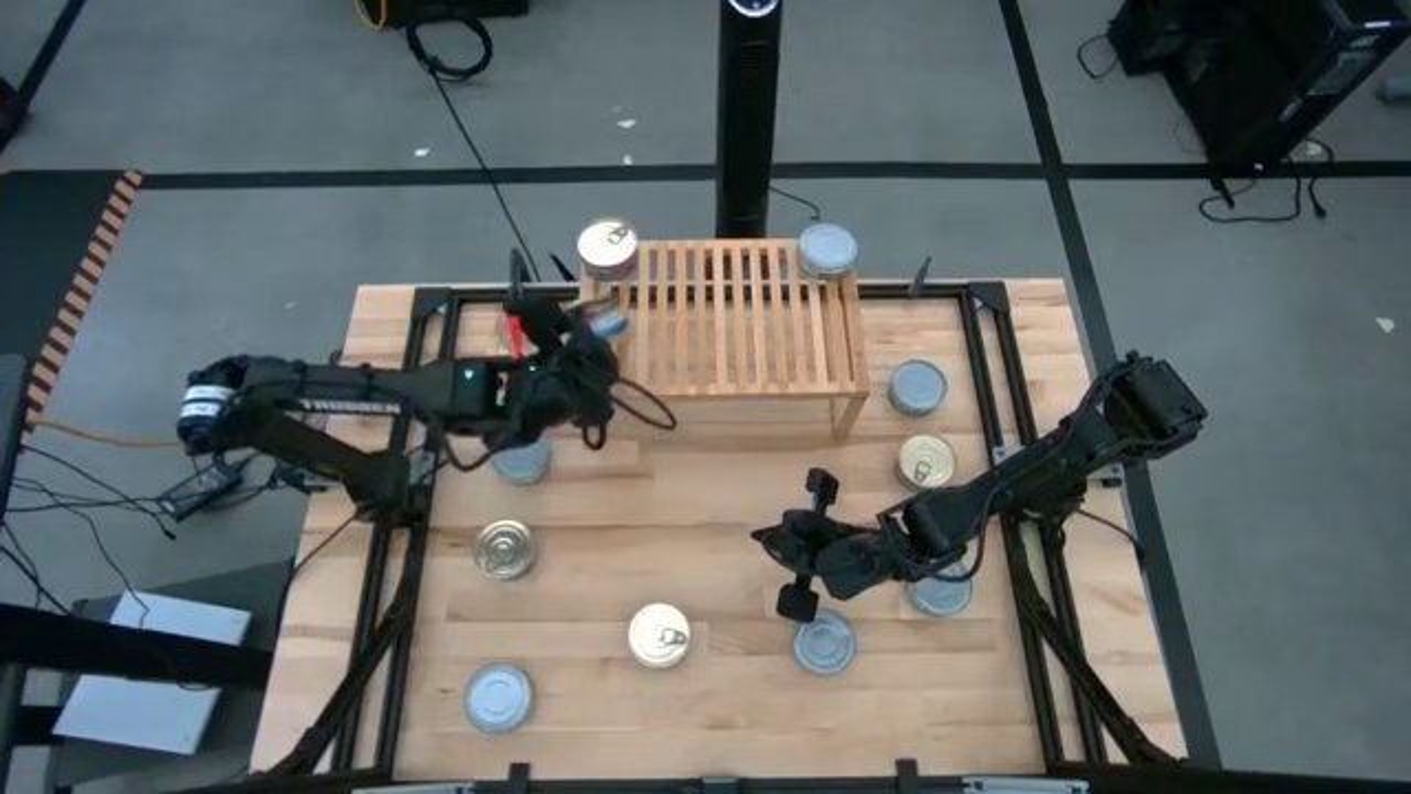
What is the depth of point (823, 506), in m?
0.876
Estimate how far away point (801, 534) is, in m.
0.794
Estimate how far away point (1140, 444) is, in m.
0.657
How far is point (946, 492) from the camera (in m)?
0.746
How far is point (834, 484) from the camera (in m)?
0.886
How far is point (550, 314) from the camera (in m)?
0.785
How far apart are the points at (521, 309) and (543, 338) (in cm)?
4.4
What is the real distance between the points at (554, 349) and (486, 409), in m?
0.139
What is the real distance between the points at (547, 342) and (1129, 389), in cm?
61.5
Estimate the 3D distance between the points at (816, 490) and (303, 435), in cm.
59.8
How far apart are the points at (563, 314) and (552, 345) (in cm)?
4.1
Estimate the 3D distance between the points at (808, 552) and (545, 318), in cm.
39.5
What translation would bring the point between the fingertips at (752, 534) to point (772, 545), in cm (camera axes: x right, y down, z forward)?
2.2, 0.7, -3.7
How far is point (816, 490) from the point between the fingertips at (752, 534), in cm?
11.5
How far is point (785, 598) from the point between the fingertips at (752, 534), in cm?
11.6
